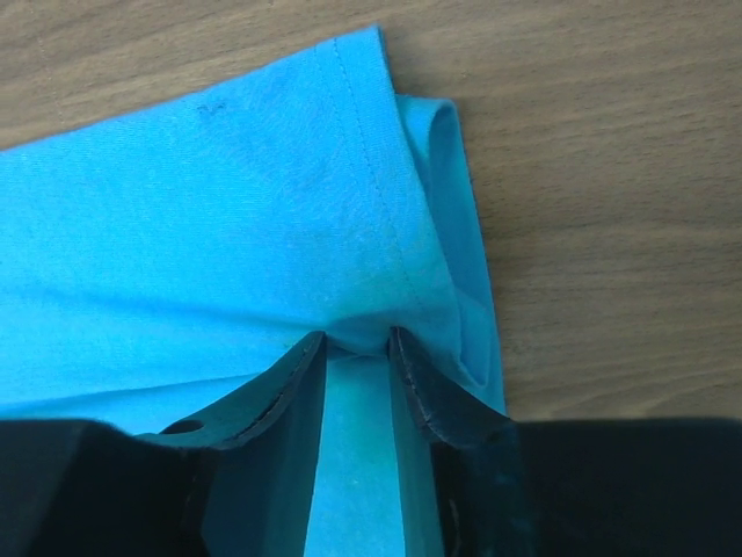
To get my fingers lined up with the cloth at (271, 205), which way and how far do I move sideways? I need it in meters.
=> left 0.026 m
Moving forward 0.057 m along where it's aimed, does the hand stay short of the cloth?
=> no
